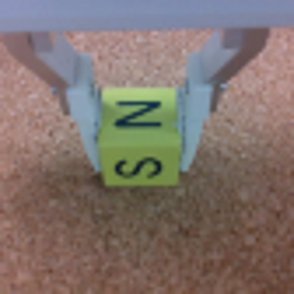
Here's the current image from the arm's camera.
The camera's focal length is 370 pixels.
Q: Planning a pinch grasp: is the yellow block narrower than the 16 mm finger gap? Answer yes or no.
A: no
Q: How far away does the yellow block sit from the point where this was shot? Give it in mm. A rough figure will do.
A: It's about 163 mm away.
